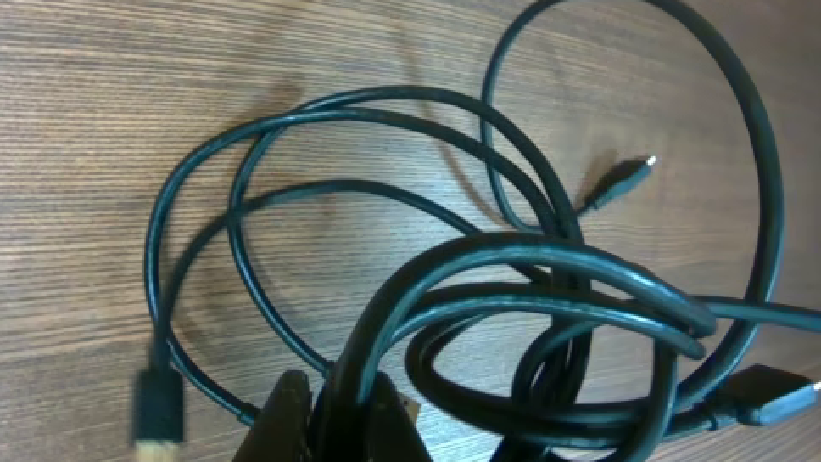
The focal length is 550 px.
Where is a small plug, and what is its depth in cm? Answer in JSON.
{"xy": [160, 389], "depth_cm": 22.1}
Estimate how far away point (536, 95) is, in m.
0.318
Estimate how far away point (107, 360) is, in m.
0.210
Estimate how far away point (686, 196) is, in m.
0.408
